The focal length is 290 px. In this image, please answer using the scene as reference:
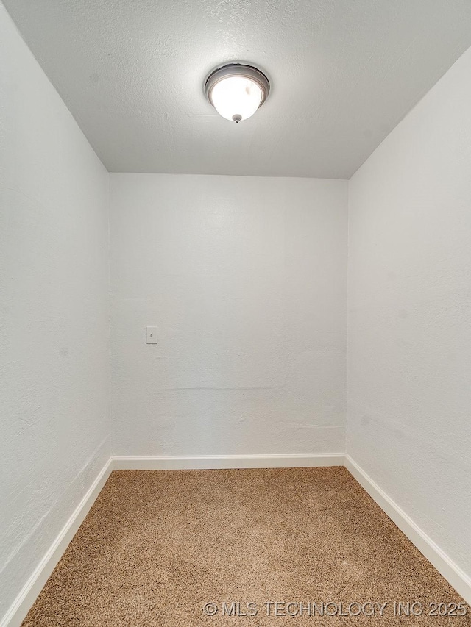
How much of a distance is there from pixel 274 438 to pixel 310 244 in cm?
160

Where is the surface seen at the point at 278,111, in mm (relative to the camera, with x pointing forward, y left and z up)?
(1588, -233, 1093)

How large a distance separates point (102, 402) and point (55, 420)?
2.25ft

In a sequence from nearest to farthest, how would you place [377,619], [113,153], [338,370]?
1. [377,619]
2. [113,153]
3. [338,370]

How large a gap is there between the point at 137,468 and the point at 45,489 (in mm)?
1053

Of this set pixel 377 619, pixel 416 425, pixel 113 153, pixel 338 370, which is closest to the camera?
pixel 377 619

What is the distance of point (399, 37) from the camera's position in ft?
3.86

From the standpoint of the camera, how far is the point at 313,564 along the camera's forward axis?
1418mm

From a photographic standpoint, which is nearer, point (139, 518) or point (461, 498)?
point (461, 498)

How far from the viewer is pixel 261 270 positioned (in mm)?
2363

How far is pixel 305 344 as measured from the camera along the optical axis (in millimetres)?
2387

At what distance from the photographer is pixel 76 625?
1.14 metres

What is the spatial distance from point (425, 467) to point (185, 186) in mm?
2386

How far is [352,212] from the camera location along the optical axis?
7.63 ft

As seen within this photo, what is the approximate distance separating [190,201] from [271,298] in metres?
1.00

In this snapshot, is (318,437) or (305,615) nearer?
(305,615)

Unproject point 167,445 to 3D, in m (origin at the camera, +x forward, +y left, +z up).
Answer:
(2.34, 0.54, -1.05)

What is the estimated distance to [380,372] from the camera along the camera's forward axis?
1924 mm

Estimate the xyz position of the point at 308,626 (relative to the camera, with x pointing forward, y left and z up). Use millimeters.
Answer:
(1141, -284, -1217)

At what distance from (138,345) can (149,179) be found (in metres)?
1.30

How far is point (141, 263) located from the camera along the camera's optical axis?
7.57 feet

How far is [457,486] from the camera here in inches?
50.8
